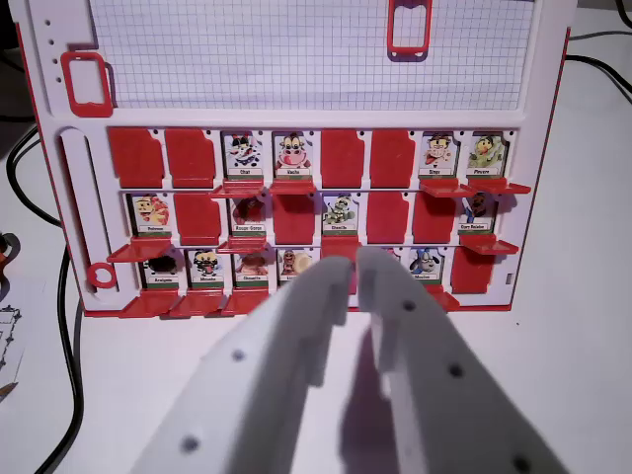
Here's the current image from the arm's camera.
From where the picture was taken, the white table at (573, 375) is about 24.2 centimetres away.
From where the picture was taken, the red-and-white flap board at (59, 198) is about 21.7 centimetres away.
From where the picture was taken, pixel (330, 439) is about 21.6 centimetres away.
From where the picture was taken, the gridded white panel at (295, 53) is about 19.6 centimetres away.
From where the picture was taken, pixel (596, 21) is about 44.1 centimetres away.
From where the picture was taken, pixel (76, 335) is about 24.5 centimetres away.
